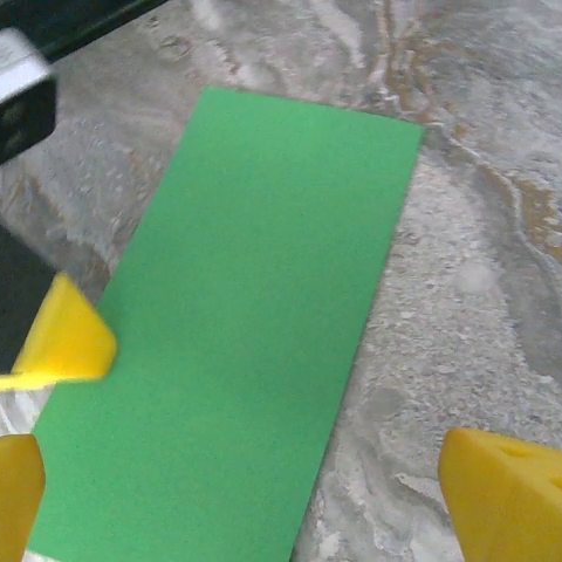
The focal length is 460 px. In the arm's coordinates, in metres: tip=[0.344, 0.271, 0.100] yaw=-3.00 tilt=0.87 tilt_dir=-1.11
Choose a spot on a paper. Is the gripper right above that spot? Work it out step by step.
Paper: at (247, 351)
Going straight down, the gripper lands at: (320, 455)
Error right in the picture ≈ -0.025 m
Error up in the picture ≈ 0.039 m
Picture right, in the arm's axes = (cos(yaw), sin(yaw)) = (cos(-3.00), sin(-3.00)) = (-0.990, -0.141)
Picture up, in the arm's axes = (-sin(yaw), cos(yaw)) = (0.141, -0.990)
Move = error right * picture right + error up * picture up = -0.025 * (-0.990, -0.141) + 0.039 * (0.141, -0.990) = (0.030, -0.035) m
Goal = tip + move = (0.344, 0.271) + (0.030, -0.035) = (0.374, 0.236) m
Length of the move = sqrt(0.030^2 + (-0.035)^2) = 0.046 m
Lined up (within 0.02 m)? 0.046 >= 0.02, so no
